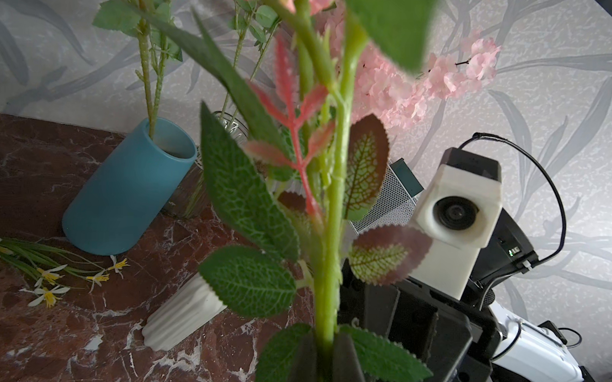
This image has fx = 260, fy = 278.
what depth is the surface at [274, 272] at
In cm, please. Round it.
9 centimeters.

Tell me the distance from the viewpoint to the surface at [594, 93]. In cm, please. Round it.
54 centimeters or so.

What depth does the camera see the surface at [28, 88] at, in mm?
Roughly 463 millimeters.

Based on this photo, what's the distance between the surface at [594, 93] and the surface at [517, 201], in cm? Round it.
I'd say 28 centimeters.

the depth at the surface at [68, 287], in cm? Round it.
It's about 36 centimeters away.

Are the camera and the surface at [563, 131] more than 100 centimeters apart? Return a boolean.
False

